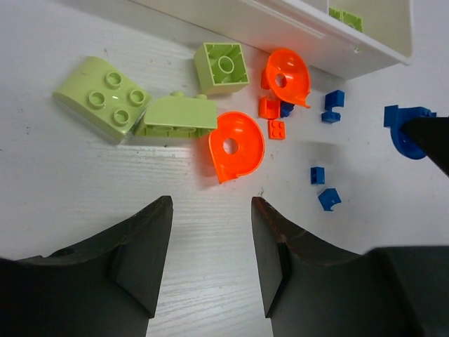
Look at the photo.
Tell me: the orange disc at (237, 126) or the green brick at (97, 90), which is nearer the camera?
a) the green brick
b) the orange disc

a

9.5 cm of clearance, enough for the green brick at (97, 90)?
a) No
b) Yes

b

